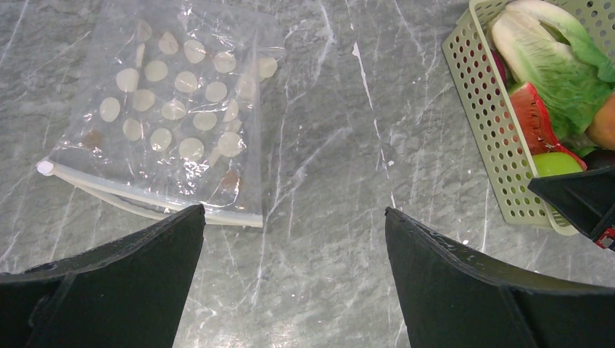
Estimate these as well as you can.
which one closer to camera, the point at (549, 38) or the point at (588, 206)?
Answer:
the point at (588, 206)
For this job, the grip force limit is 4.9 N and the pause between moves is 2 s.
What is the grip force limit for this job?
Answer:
4.9 N
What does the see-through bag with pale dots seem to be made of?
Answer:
clear plastic
what depth is the food @ (558, 65) at
Answer:
about 368 millimetres
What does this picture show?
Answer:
A clear dotted bag with a slider lies on a grey marbled surface near a basket of what looks like produce, with dark gripper fingers at the edge of the view.
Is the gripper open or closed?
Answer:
open
Could you estimate how far the point at (575, 191) is from the camera?
Answer:
about 303 millimetres
Is the point at (174, 328) farther from the camera than the flat zip-top bag @ (174, 101)?
Answer:
nope
